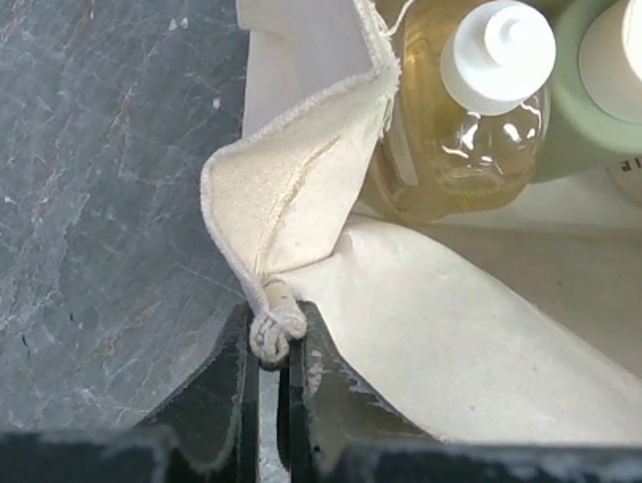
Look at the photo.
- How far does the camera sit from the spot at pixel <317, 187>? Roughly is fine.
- Estimated at 0.13 m.
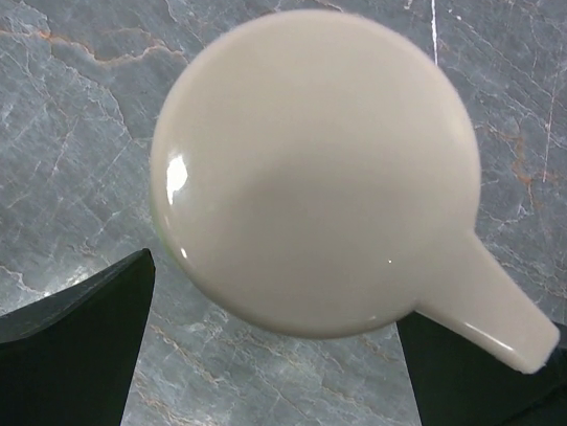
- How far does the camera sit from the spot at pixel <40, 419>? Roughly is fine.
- Estimated at 0.08 m.
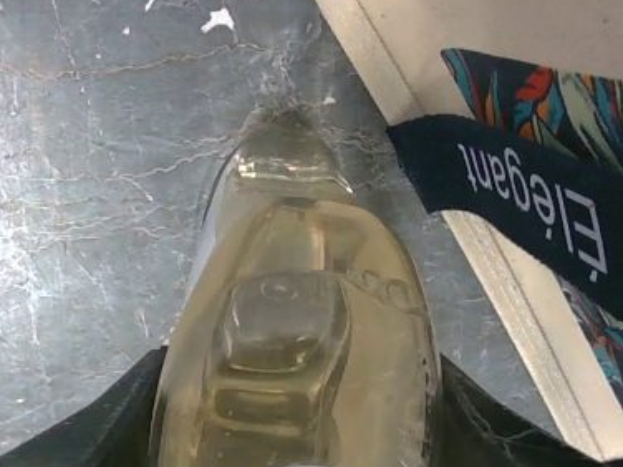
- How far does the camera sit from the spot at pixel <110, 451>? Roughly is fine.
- Estimated at 0.09 m.
